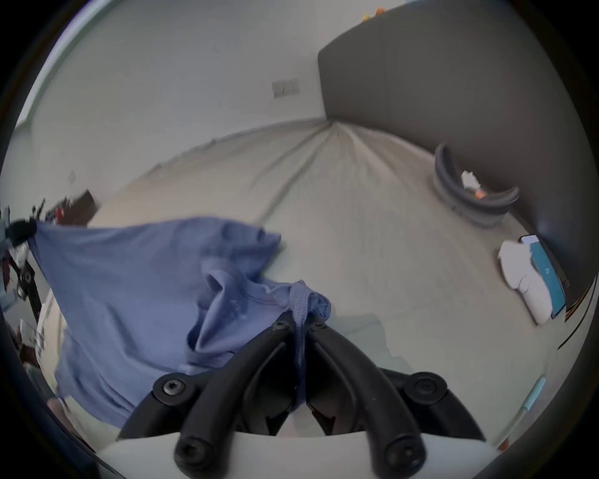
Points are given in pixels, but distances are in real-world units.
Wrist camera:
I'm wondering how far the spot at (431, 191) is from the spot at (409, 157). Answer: 17.8cm
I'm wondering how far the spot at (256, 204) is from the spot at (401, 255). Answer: 23.8cm
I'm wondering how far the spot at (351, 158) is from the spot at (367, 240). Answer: 27.3cm
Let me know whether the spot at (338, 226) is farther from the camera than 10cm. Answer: yes
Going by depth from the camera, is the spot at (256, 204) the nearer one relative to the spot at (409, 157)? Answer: yes
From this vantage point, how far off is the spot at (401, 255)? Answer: 18.0cm
